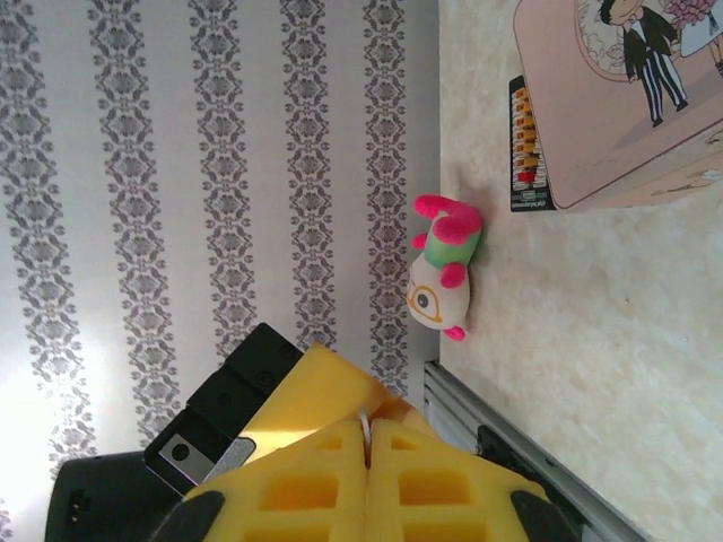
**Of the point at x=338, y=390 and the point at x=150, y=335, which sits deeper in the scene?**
The point at x=150, y=335.

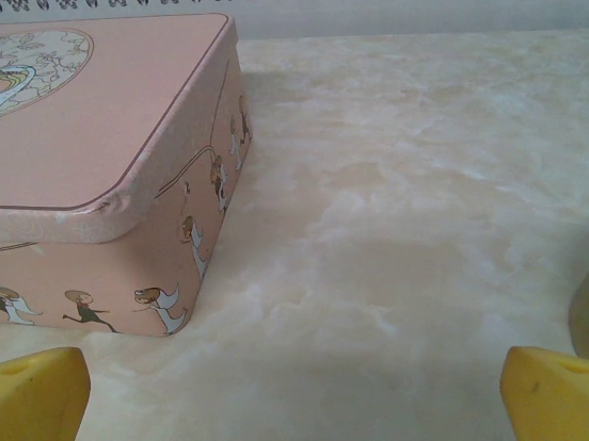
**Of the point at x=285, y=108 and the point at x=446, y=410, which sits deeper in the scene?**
The point at x=285, y=108.

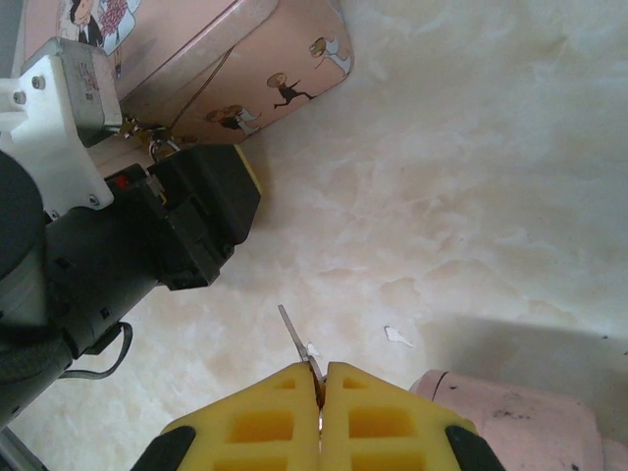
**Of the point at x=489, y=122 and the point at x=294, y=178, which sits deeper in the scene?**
The point at x=294, y=178.

